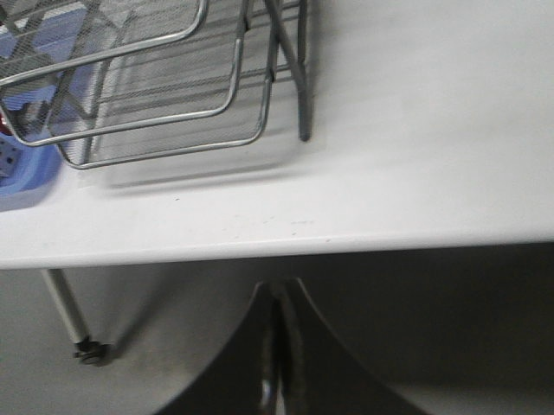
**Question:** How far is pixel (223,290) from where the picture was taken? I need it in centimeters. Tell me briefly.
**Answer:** From the lens, pixel (223,290) is about 131.4 cm away.

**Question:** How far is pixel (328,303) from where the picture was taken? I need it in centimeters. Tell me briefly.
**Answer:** From the lens, pixel (328,303) is about 115.9 cm away.

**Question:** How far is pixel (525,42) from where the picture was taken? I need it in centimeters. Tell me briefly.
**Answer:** From the lens, pixel (525,42) is about 40.3 cm away.

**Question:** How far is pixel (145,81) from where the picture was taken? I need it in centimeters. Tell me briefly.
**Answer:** From the lens, pixel (145,81) is about 53.5 cm away.

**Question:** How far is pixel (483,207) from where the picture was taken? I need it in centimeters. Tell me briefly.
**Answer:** From the lens, pixel (483,207) is about 34.2 cm away.

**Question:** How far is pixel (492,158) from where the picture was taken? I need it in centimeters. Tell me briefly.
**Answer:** From the lens, pixel (492,158) is about 35.9 cm away.

